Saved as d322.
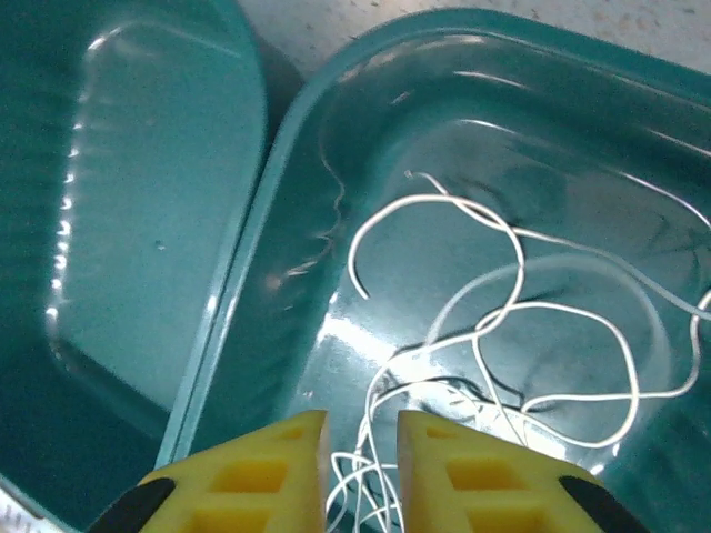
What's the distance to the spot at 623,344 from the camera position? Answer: 16.0 cm
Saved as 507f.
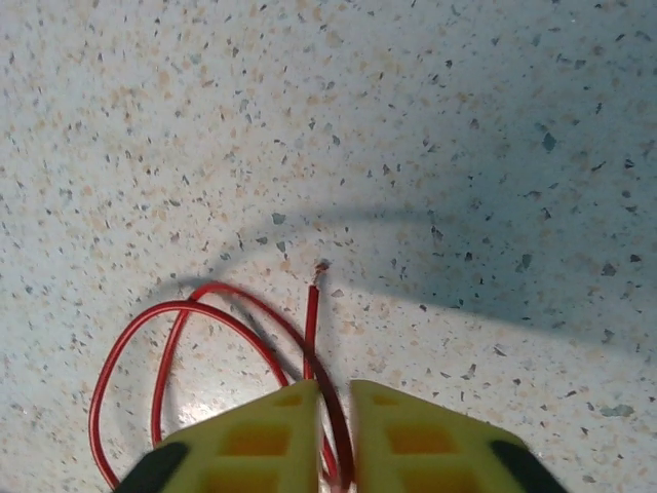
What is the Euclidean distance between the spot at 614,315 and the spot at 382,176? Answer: 7.2 cm
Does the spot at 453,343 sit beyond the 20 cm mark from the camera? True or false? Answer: false
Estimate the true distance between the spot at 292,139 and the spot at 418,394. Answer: 8.6 cm
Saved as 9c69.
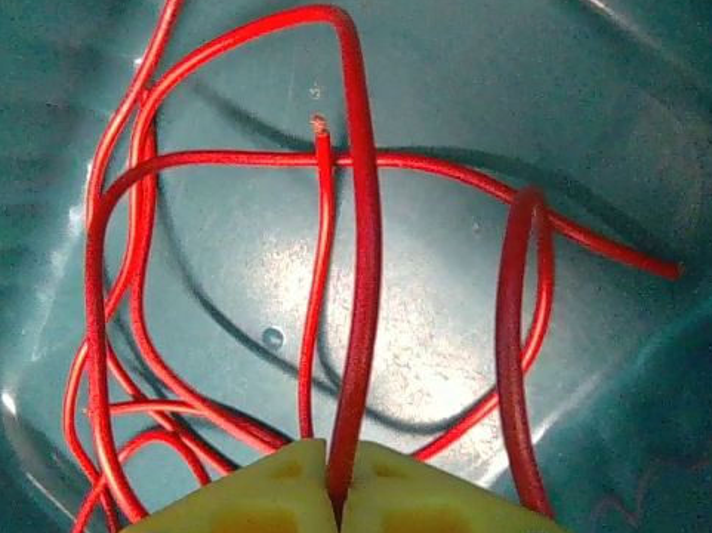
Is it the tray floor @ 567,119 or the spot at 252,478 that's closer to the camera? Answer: the spot at 252,478
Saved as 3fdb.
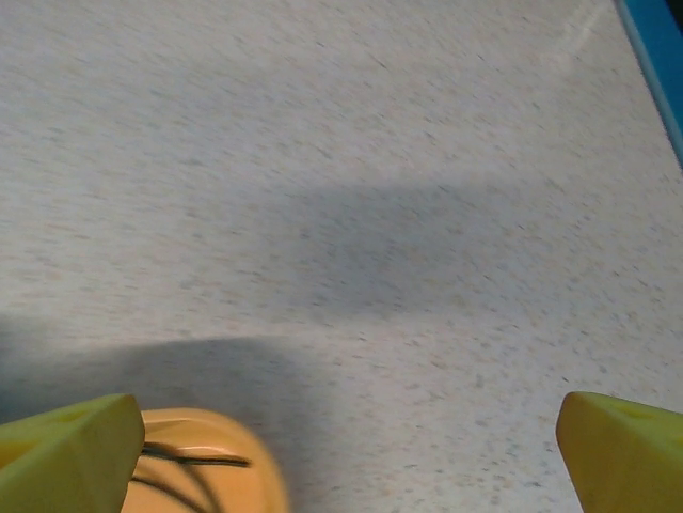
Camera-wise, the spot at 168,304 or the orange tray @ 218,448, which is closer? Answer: the orange tray @ 218,448
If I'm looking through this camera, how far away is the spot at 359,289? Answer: 28.5 cm
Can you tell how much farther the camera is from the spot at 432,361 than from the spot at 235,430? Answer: 8.3 cm
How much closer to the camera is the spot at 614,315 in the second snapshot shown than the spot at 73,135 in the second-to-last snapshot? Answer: 3.7 cm
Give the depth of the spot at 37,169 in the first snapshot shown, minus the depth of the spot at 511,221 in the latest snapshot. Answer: -8.5 cm
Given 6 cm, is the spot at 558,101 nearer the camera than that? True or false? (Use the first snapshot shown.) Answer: false
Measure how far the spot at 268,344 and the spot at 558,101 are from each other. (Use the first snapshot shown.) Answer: 13.9 cm
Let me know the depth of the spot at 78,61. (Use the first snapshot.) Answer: 21.9 cm
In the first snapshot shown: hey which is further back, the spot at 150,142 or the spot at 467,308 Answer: the spot at 150,142
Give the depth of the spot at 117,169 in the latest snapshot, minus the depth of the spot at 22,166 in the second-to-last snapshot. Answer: 16.8 cm
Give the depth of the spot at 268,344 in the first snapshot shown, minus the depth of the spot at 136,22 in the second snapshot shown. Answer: 5.4 cm
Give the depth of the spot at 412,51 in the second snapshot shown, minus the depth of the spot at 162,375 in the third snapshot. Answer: -5.1 cm
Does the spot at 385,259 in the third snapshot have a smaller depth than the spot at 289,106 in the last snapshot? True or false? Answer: true
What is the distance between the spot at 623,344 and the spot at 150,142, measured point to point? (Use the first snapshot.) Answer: 23.3 cm
